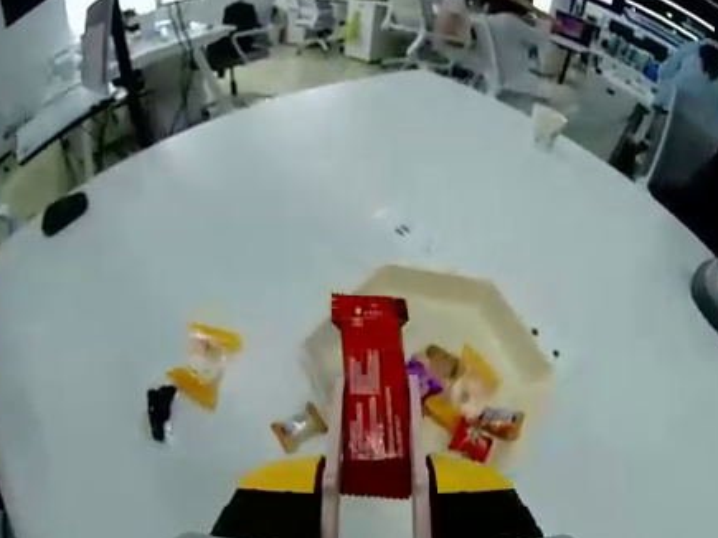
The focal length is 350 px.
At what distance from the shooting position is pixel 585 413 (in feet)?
0.891

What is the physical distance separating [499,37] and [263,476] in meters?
1.900

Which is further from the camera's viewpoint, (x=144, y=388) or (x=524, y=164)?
(x=524, y=164)

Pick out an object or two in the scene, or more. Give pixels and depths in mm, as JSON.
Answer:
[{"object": "cream container", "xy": [505, 319], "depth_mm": 316}, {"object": "yellow wrapped snack", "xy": [205, 357], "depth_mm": 285}, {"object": "long red snack bar", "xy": [373, 395], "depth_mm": 122}, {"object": "white desk", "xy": [175, 250], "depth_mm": 390}, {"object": "brownish sweet", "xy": [299, 424], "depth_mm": 260}]

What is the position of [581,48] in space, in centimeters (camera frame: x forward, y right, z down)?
(167.4, 147.6, -155.2)

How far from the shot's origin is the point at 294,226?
0.421 m

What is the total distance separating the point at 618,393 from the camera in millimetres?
284

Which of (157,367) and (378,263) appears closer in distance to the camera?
(157,367)

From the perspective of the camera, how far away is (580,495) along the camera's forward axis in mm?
217

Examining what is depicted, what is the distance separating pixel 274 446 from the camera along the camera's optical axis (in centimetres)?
25.1

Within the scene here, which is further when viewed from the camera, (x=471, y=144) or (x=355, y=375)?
(x=471, y=144)

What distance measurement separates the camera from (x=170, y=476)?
223 millimetres

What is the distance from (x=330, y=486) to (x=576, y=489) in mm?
284

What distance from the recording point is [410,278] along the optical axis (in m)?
0.343

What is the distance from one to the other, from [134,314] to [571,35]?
2841 mm

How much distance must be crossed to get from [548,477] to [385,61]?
3.912 meters

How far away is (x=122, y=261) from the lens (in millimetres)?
376

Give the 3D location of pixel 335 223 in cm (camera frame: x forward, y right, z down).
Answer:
(42.9, -2.9, -5.6)
